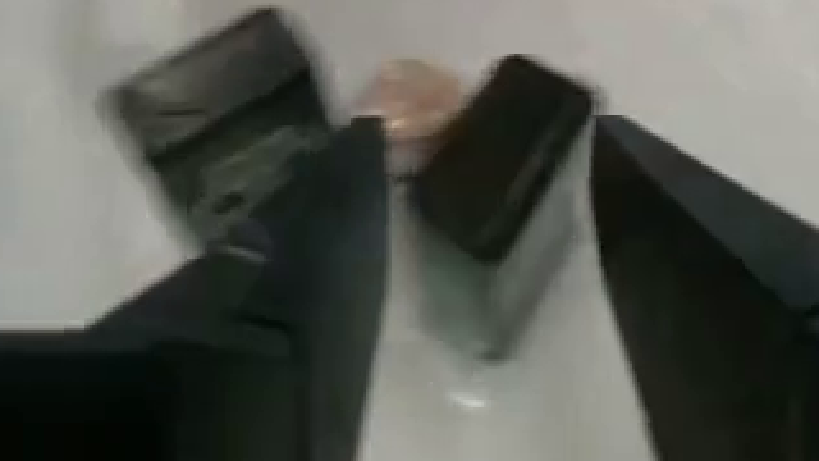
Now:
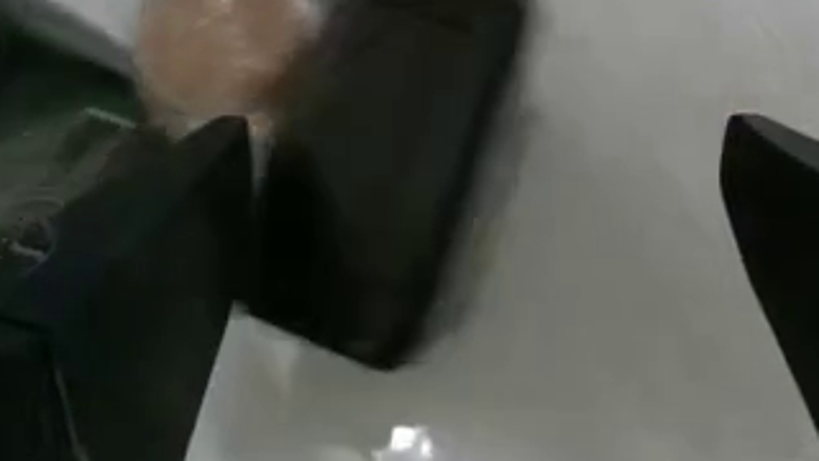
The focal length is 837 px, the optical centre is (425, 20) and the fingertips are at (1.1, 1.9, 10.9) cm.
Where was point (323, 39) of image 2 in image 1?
[465, 111]
